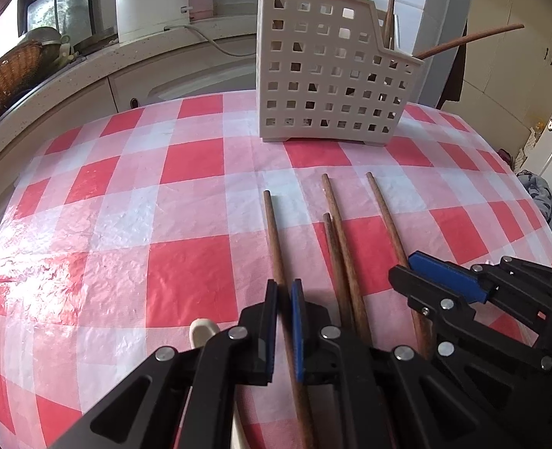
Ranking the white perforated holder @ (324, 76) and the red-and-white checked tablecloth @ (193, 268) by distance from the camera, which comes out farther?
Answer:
white perforated holder
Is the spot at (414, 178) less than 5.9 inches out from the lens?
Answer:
No.
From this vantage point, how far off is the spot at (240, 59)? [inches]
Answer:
17.2
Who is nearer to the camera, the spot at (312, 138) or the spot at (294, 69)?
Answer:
spot at (294, 69)
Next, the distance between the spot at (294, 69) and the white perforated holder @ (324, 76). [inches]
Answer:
1.0
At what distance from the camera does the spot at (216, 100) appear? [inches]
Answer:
10.7
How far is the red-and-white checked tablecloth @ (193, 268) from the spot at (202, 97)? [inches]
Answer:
9.8
